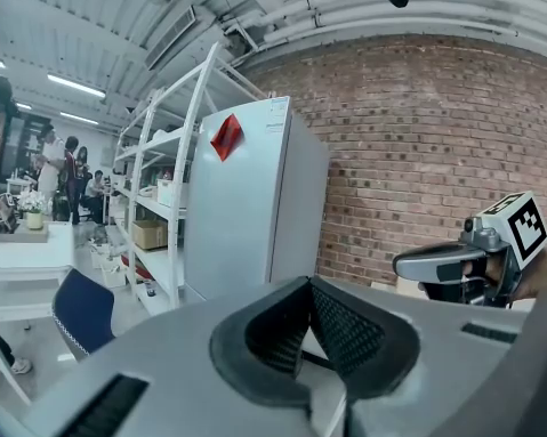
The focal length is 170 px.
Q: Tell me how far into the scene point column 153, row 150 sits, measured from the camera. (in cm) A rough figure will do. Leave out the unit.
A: 129
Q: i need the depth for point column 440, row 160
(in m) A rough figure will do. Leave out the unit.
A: 0.64
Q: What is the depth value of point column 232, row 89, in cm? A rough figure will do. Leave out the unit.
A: 97
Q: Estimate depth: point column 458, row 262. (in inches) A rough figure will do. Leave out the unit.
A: 5
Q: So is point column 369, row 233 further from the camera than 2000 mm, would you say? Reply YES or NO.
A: NO
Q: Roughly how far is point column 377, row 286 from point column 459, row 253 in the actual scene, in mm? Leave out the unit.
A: 878
